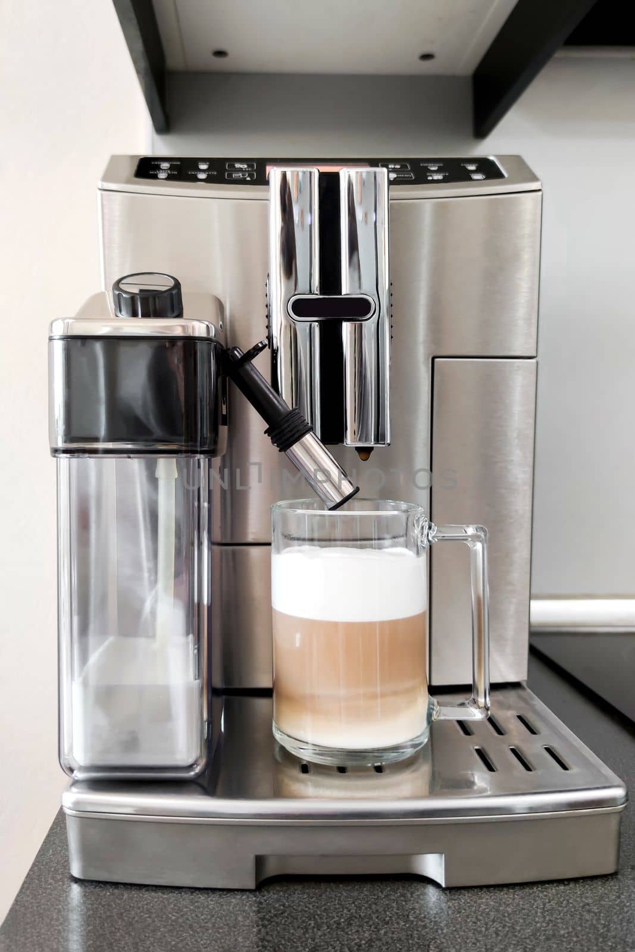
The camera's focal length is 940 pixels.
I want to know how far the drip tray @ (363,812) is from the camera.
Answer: about 0.417 metres
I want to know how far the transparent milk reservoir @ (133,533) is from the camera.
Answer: about 0.434 metres
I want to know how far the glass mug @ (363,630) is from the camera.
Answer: about 0.454 metres
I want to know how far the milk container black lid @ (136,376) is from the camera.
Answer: about 0.419 metres
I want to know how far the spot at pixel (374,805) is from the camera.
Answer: about 0.419 metres
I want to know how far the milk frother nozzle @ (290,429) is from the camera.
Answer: about 0.451 metres
